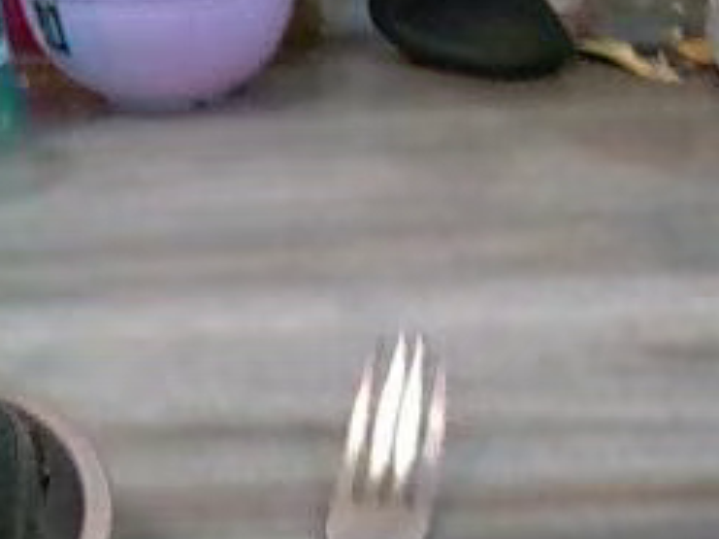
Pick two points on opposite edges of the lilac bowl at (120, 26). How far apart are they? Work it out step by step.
Actual size ~ 12.0 cm
Endpoints: (30, 26), (283, 26)
Size in pixels = 283 - 30 = 253 px
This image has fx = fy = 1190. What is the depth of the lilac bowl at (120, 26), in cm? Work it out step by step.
Distance from the camera = focal length * actual size / size in pixels = 1190 * 12.0 / 253 = 56.4 cm
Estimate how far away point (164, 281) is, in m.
0.400
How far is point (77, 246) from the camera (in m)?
0.433
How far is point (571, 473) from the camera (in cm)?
28.7
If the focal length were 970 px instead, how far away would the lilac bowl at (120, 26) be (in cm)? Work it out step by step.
Distance from the camera = focal length * actual size / size in pixels = 970 * 12.0 / 253 = 46.0 cm
